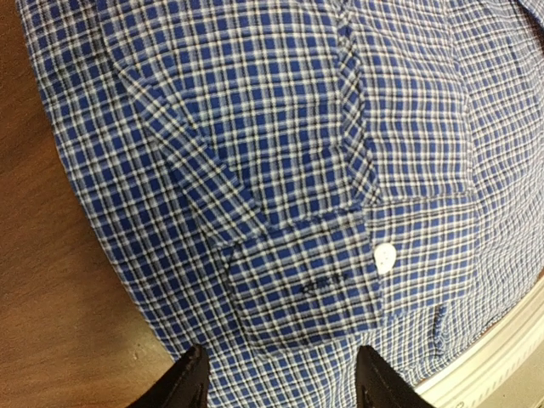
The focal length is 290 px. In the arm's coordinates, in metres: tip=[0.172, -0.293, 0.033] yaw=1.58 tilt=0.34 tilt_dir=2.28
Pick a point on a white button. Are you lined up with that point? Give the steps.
White button: pixel (384, 252)
Going straight down, the gripper lands at: (273, 340)
Error right in the image ≈ 0.046 m
Error up in the image ≈ 0.033 m
Image right, in the arm's axes = (cos(yaw), sin(yaw)) = (cos(1.58), sin(1.58)) = (-0.009, 1.000)
Image up, in the arm's axes = (-sin(yaw), cos(yaw)) = (-1.000, -0.009)
Move = error right × image right + error up × image up = 0.046 × (-0.009, 1.000) + 0.033 × (-1.000, -0.009) = (-0.033, 0.046) m
New position = tip + move = (0.172, -0.293) + (-0.033, 0.046) = (0.139, -0.247) m
Length of the move = √((-0.033)² + 0.046²) = 0.057 m
Lined up (within 0.02 m)? 0.057 ≥ 0.02, so no
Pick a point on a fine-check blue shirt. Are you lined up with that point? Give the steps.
Fine-check blue shirt: pixel (248, 144)
Going straight down, the gripper lands at: (273, 340)
Error right in the image ≈ -0.007 m
Error up in the image ≈ 0.074 m
Image right, in the arm's axes = (cos(yaw), sin(yaw)) = (cos(1.58), sin(1.58)) = (-0.009, 1.000)
Image up, in the arm's axes = (-sin(yaw), cos(yaw)) = (-1.000, -0.009)
Move = error right × image right + error up × image up = -0.007 × (-0.009, 1.000) + 0.074 × (-1.000, -0.009) = (-0.074, -0.008) m
New position = tip + move = (0.172, -0.293) + (-0.074, -0.008) = (0.098, -0.301) m
Length of the move = √((-0.074)² + (-0.008)²) = 0.074 m
Lined up (within 0.02 m)? 0.074 ≥ 0.02, so no
